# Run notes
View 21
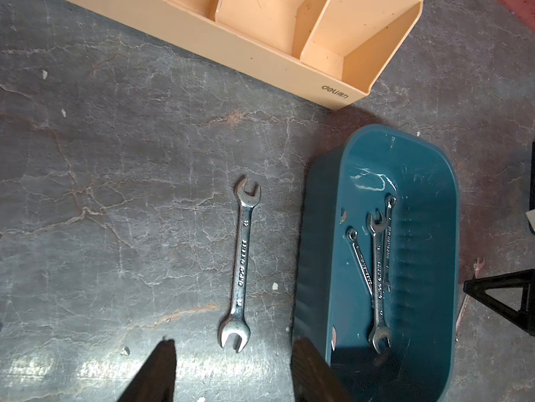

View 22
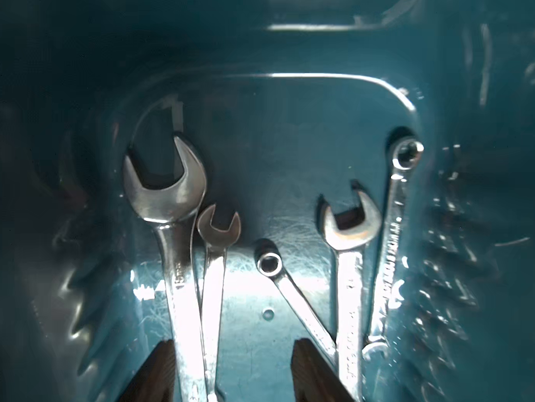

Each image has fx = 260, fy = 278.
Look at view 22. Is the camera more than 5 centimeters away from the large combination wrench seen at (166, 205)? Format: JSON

{"result": true}

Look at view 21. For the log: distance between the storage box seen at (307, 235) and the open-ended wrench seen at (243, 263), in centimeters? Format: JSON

{"result_cm": 6.8}

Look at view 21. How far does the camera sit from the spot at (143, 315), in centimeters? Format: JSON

{"result_cm": 20.2}

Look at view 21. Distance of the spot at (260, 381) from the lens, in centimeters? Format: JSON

{"result_cm": 25.1}

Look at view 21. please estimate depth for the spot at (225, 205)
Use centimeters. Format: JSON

{"result_cm": 24.4}

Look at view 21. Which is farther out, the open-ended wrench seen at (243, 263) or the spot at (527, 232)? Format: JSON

{"result": "spot at (527, 232)"}

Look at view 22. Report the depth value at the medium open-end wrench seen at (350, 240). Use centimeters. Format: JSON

{"result_cm": 12.6}

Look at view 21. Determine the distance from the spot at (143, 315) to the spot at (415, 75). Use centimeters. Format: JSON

{"result_cm": 44.1}

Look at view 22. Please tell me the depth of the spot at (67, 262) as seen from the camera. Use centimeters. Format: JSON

{"result_cm": 7.9}

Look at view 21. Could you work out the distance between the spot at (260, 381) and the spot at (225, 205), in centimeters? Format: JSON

{"result_cm": 16.3}

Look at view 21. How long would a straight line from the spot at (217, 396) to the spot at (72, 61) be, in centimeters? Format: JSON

{"result_cm": 29.3}

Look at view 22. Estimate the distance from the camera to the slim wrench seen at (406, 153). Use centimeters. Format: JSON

{"result_cm": 12.2}

